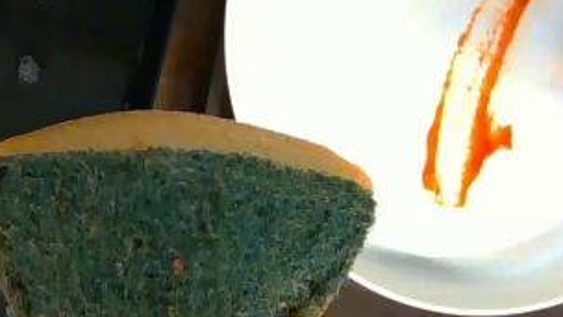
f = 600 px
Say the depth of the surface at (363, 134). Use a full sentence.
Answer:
In this image, the depth of the surface at (363, 134) is roughly 225 millimeters.
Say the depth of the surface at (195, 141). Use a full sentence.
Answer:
In this image, the depth of the surface at (195, 141) is roughly 80 millimeters.
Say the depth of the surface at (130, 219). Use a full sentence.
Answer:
In this image, the depth of the surface at (130, 219) is roughly 74 millimeters.
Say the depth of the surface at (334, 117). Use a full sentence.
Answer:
In this image, the depth of the surface at (334, 117) is roughly 220 millimeters.
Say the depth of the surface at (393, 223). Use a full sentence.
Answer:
In this image, the depth of the surface at (393, 223) is roughly 227 millimeters.
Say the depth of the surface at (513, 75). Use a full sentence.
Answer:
In this image, the depth of the surface at (513, 75) is roughly 241 millimeters.
